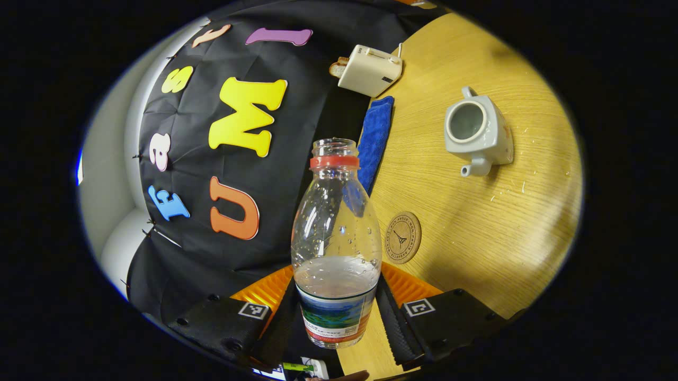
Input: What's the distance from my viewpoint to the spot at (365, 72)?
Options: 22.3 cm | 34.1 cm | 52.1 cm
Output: 34.1 cm
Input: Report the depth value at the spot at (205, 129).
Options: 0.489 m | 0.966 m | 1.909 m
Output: 0.489 m
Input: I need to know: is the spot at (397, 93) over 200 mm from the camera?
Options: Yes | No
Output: Yes
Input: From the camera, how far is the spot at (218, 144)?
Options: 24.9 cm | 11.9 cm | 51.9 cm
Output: 51.9 cm
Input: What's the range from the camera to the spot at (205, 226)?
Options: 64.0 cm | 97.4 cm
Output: 64.0 cm
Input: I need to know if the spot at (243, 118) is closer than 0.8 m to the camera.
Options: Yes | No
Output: Yes
